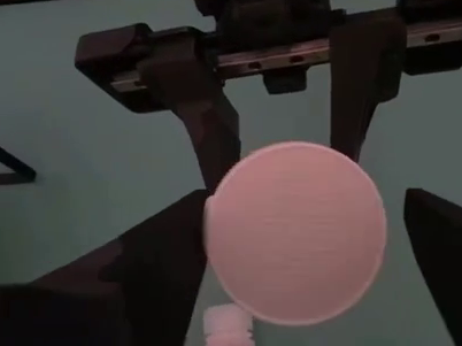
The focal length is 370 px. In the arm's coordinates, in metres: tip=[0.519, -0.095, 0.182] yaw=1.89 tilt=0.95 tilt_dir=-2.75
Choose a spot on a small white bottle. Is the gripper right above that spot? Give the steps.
Small white bottle: pixel (228, 321)
Spot straight below the gripper: (310, 207)
Offset right in the image ≈ -0.054 m
Offset up in the image ≈ -0.008 m
Image right, in the arm's axes = (cos(yaw), sin(yaw)) = (cos(1.89), sin(1.89)) = (-0.314, 0.949)
Image up, in the arm's axes = (-sin(yaw), cos(yaw)) = (-0.949, -0.314)
Move = offset right × image right + offset up × image up = -0.054 × (-0.314, 0.949) + (-0.008) × (-0.949, -0.314) = (0.025, -0.049) m
New position = tip + move = (0.519, -0.095) + (0.025, -0.049) = (0.544, -0.144) m
Distance to move = √(0.025² + (-0.049)²) = 0.055 m
Lined up (within 0.02 m)? 0.055 ≥ 0.02, so no
